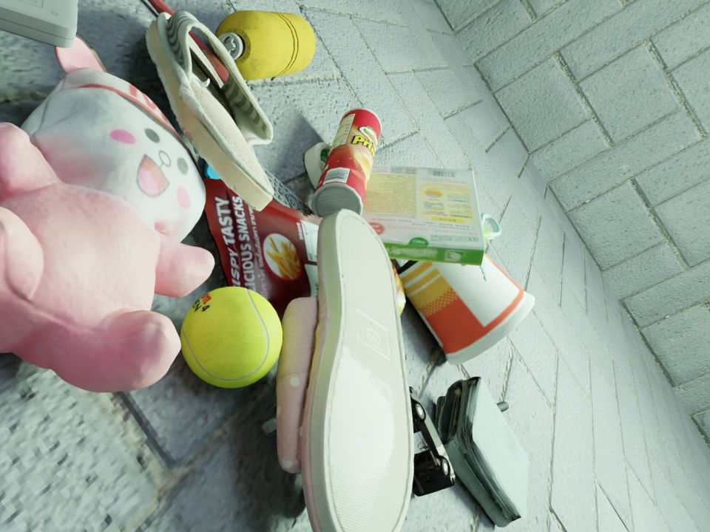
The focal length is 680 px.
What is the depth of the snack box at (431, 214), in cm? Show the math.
Opposite edges: (361, 214), (480, 214)
Physical size across the view ~ 13.1 cm
Size in the image = 480 - 361 = 119 px
Distance = focal length * physical size / size in the image = 680 * 13.1 / 119 = 74.9 cm
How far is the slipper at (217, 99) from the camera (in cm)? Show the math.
Opposite edges: (158, 13), (269, 203)
Physical size across the view ~ 17.2 cm
Size in the image = sqrt((269 - 158)**2 + (203 - 13)**2) = 220 px
Distance = focal length * physical size / size in the image = 680 * 17.2 / 220 = 53.2 cm
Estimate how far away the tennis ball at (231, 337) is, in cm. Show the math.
Opposite edges: (180, 337), (282, 337)
Physical size across the view ~ 6.6 cm
Size in the image = 282 - 180 = 102 px
Distance = focal length * physical size / size in the image = 680 * 6.6 / 102 = 44.0 cm
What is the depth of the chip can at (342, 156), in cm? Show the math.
Opposite edges: (360, 109), (335, 212)
Physical size across the view ~ 11.7 cm
Size in the image = sqrt((360 - 335)**2 + (212 - 109)**2) = 106 px
Distance = focal length * physical size / size in the image = 680 * 11.7 / 106 = 75.1 cm
